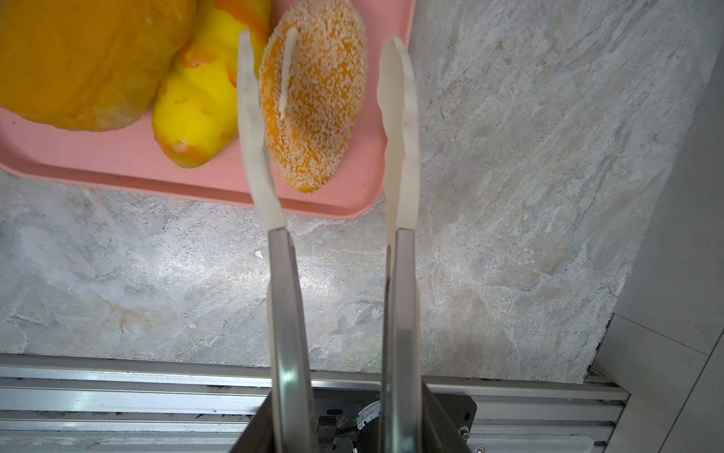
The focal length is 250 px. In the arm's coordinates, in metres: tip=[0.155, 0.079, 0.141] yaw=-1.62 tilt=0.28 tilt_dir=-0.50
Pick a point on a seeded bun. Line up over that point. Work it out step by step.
Seeded bun: at (313, 110)
Spot straight below the gripper: (326, 271)
Error right in the image ≈ -0.008 m
Error up in the image ≈ 0.109 m
Image right, in the arm's axes = (cos(yaw), sin(yaw)) = (cos(-1.62), sin(-1.62)) = (-0.049, -0.999)
Image up, in the arm's axes = (-sin(yaw), cos(yaw)) = (0.999, -0.049)
Move = error right × image right + error up × image up = -0.008 × (-0.049, -0.999) + 0.109 × (0.999, -0.049) = (0.109, 0.003) m
Goal = tip + move = (0.155, 0.079) + (0.109, 0.003) = (0.264, 0.082) m
Distance to move = √(0.109² + 0.003²) = 0.109 m
Lined up to begin with (within 0.02 m)? 0.109 ≥ 0.02, so no
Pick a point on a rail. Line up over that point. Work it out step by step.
Rail: at (157, 392)
Spot straight below the gripper: (326, 271)
Error right in the image ≈ -0.152 m
Error up in the image ≈ -0.098 m
Image right, in the arm's axes = (cos(yaw), sin(yaw)) = (cos(-1.62), sin(-1.62)) = (-0.049, -0.999)
Image up, in the arm's axes = (-sin(yaw), cos(yaw)) = (0.999, -0.049)
Move = error right × image right + error up × image up = -0.152 × (-0.049, -0.999) + (-0.098) × (0.999, -0.049) = (-0.090, 0.157) m
Goal = tip + move = (0.155, 0.079) + (-0.090, 0.157) = (0.065, 0.236) m
Distance to move = √((-0.090)² + 0.157²) = 0.181 m
Lined up to begin with (within 0.02 m)? 0.181 ≥ 0.02, so no
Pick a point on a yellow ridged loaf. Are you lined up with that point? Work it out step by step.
Yellow ridged loaf: at (196, 102)
Spot straight below the gripper: (326, 271)
Error right in the image ≈ -0.076 m
Error up in the image ≈ 0.113 m
Image right, in the arm's axes = (cos(yaw), sin(yaw)) = (cos(-1.62), sin(-1.62)) = (-0.049, -0.999)
Image up, in the arm's axes = (-sin(yaw), cos(yaw)) = (0.999, -0.049)
Move = error right × image right + error up × image up = -0.076 × (-0.049, -0.999) + 0.113 × (0.999, -0.049) = (0.117, 0.070) m
Goal = tip + move = (0.155, 0.079) + (0.117, 0.070) = (0.272, 0.149) m
Distance to move = √(0.117² + 0.070²) = 0.136 m
Lined up (within 0.02 m)? 0.136 ≥ 0.02, so no
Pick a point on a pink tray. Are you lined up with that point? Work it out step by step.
Pink tray: at (117, 164)
Spot straight below the gripper: (326, 271)
Error right in the image ≈ -0.146 m
Error up in the image ≈ 0.083 m
Image right, in the arm's axes = (cos(yaw), sin(yaw)) = (cos(-1.62), sin(-1.62)) = (-0.049, -0.999)
Image up, in the arm's axes = (-sin(yaw), cos(yaw)) = (0.999, -0.049)
Move = error right × image right + error up × image up = -0.146 × (-0.049, -0.999) + 0.083 × (0.999, -0.049) = (0.090, 0.142) m
Goal = tip + move = (0.155, 0.079) + (0.090, 0.142) = (0.245, 0.221) m
Distance to move = √(0.090² + 0.142²) = 0.168 m
Lined up (within 0.02 m)? 0.168 ≥ 0.02, so no
